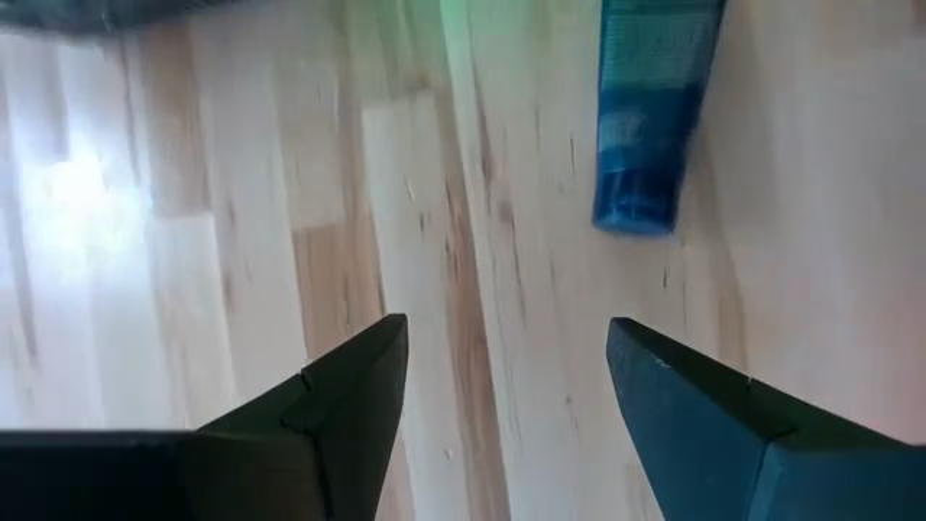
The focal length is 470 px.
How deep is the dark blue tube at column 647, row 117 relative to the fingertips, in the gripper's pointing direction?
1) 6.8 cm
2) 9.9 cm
1
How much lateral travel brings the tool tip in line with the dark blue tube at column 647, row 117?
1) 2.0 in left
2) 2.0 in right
2
